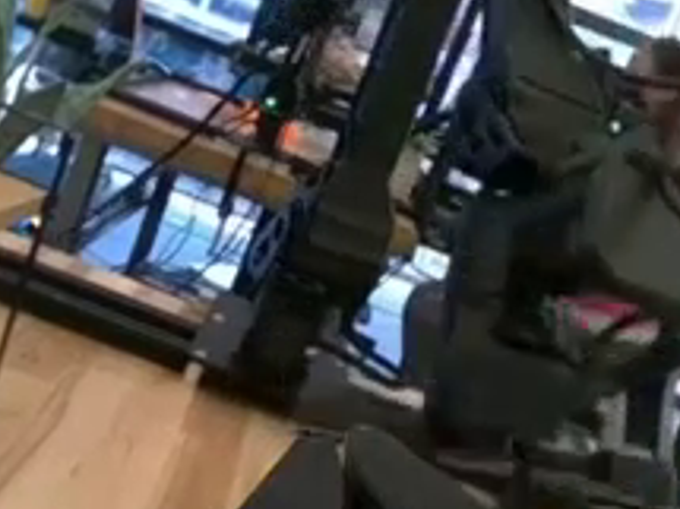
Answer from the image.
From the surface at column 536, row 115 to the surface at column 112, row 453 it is 0.306 m.
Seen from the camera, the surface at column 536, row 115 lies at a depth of 0.525 m.
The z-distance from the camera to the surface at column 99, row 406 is 0.652 m.
